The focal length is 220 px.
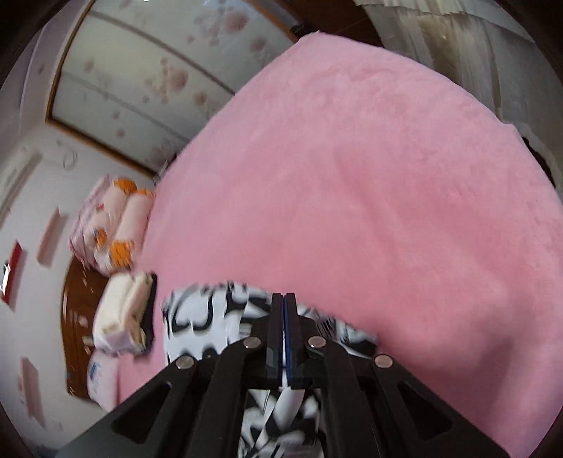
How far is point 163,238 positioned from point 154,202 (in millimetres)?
706

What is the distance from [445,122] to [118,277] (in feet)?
3.538

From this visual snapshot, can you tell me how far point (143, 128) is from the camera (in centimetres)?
166.3

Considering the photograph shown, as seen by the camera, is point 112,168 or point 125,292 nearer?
point 125,292

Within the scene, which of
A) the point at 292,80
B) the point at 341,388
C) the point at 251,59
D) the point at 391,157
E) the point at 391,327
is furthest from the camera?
the point at 251,59

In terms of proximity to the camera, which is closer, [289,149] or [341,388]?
[341,388]

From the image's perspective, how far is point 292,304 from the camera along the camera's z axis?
112 millimetres

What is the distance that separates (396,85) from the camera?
0.893 feet

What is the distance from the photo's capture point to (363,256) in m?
0.236

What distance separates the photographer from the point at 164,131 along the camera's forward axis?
175.8cm

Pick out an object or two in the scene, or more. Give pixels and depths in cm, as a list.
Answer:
- wide pink bed cover [369, 183]: 26.0 cm

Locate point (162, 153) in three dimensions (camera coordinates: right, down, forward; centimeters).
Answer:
(-132.5, -97.5, 199.5)

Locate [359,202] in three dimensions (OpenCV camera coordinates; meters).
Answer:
(0.098, -0.051, 0.262)

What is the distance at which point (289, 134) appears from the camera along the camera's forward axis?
43.3 centimetres

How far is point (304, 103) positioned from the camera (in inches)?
17.48

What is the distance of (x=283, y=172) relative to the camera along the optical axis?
0.393 metres

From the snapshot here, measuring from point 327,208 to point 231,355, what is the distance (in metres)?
0.254

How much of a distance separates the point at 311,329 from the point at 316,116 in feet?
1.398
